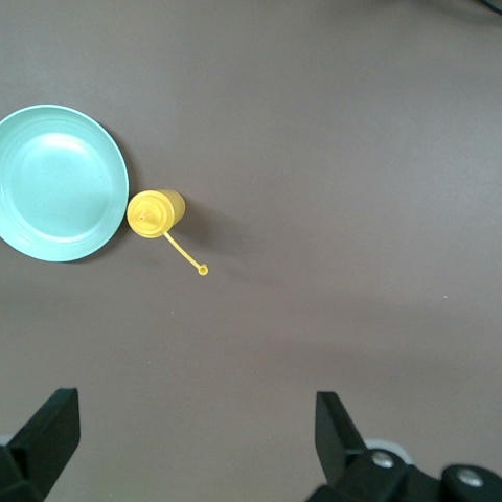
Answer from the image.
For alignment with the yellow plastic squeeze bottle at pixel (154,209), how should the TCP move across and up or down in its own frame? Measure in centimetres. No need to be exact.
left by 6 cm, up by 7 cm
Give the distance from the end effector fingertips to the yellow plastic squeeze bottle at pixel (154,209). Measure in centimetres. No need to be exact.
26 cm
